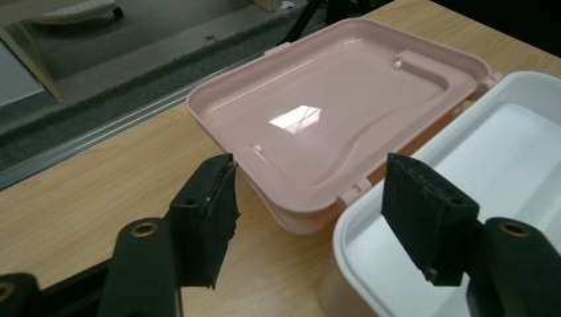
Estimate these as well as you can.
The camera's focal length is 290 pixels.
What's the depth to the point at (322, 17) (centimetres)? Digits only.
166.7

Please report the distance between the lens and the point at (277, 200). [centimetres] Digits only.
16.6

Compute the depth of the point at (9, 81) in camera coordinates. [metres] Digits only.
1.078

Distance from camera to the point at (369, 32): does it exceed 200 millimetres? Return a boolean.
true

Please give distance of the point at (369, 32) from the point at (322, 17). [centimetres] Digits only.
153.3

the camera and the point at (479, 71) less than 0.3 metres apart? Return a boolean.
true

